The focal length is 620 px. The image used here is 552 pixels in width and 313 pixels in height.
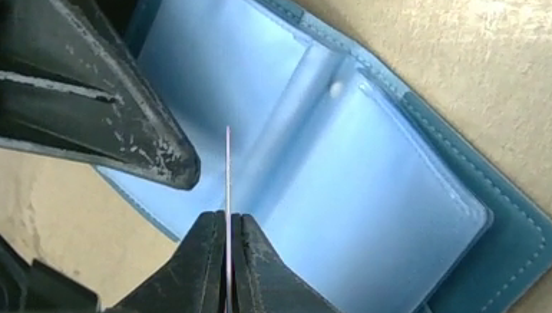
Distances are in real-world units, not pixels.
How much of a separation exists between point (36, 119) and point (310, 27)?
9.3 cm

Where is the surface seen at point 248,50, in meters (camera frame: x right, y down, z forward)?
(-0.009, -0.033, 0.195)

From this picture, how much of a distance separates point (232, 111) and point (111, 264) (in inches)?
5.85

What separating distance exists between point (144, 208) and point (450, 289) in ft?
0.388

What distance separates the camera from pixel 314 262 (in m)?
0.194

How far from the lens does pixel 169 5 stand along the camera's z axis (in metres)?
0.202

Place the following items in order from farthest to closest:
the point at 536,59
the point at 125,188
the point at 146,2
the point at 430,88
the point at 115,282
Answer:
the point at 115,282, the point at 125,188, the point at 146,2, the point at 430,88, the point at 536,59

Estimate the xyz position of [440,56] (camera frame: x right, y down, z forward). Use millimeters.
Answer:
(46, -28, 175)

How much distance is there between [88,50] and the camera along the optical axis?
183mm

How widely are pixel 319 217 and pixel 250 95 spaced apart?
0.044 meters

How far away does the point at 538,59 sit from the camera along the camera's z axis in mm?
156

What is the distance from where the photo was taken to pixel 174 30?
20.4 cm

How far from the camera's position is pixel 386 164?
0.174 metres

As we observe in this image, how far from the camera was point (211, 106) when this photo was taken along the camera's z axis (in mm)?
207

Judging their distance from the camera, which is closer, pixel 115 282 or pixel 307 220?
pixel 307 220

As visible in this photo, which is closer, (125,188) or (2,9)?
(2,9)

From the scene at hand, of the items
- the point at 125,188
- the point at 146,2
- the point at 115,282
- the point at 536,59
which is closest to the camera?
the point at 536,59

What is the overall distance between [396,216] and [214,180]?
7.0cm

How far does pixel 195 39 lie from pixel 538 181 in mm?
110

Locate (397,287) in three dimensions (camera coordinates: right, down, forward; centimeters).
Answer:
(3.2, 3.5, 17.0)

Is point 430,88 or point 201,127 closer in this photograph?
point 430,88

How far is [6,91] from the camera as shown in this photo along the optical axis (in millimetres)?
197

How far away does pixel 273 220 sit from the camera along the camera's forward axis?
8.19 inches
